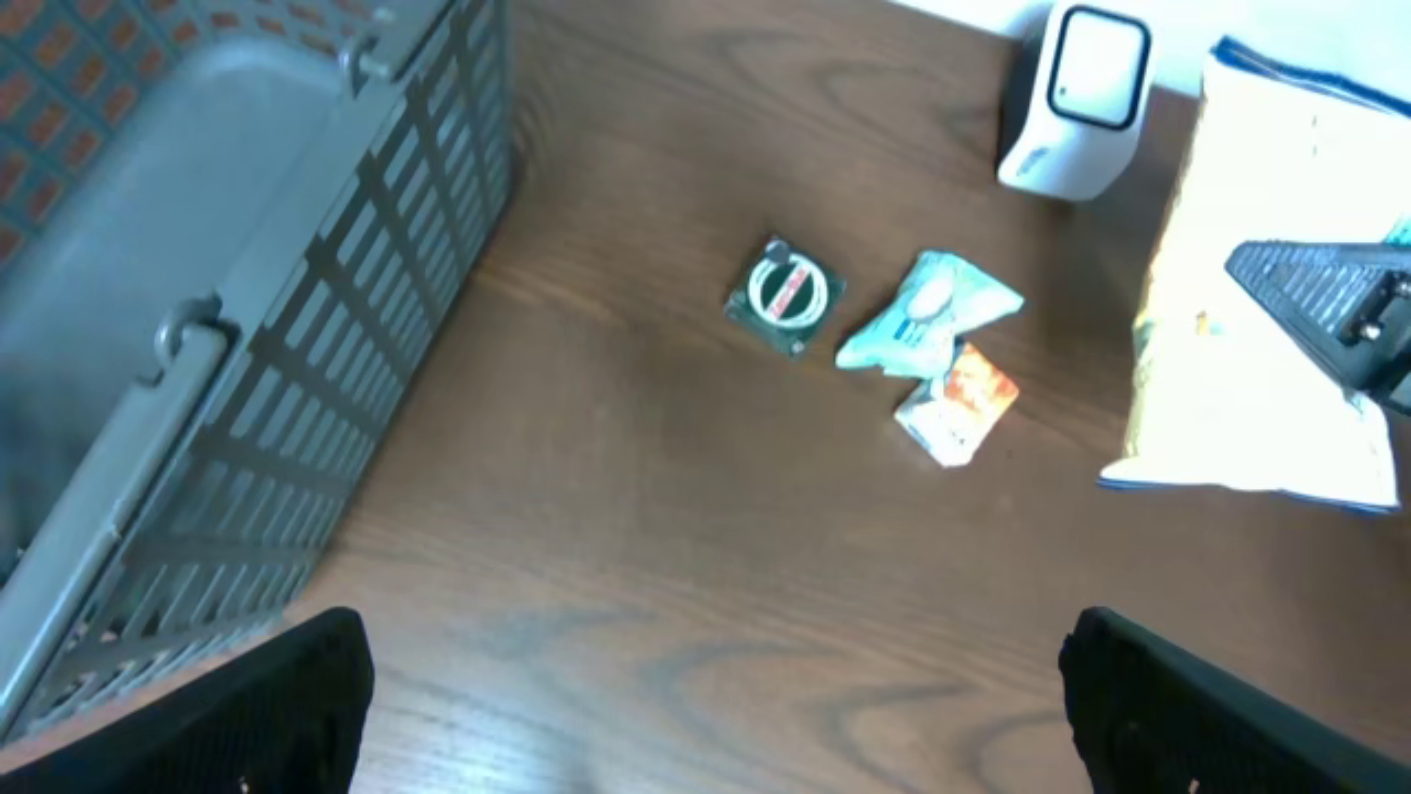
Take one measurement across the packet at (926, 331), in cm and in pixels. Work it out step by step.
Actual size ≈ 9.9 cm
Edges: (889, 375), (979, 269)
Size in pixels = √((979 − 889)² + (375 − 269)²) = 139 px
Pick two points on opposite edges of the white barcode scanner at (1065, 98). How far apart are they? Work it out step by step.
Actual size ≈ 10.2 cm
Edges: (1009, 84), (1144, 118)
Size in pixels = √((1144 − 1009)² + (118 − 84)²) = 139 px
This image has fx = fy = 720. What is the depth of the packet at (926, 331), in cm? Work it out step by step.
Distance = focal length × actual size / size in pixels = 720 × 9.9 / 139 = 51.3 cm
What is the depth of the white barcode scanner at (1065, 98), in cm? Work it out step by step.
Distance = focal length × actual size / size in pixels = 720 × 10.2 / 139 = 52.8 cm
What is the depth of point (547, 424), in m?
0.473
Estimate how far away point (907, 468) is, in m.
0.501
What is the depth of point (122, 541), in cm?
18.3
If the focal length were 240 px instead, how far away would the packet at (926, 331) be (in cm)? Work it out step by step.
Distance = focal length × actual size / size in pixels = 240 × 9.9 / 139 = 17.1 cm
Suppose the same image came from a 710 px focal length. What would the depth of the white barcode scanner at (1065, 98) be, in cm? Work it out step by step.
Distance = focal length × actual size / size in pixels = 710 × 10.2 / 139 = 52.1 cm
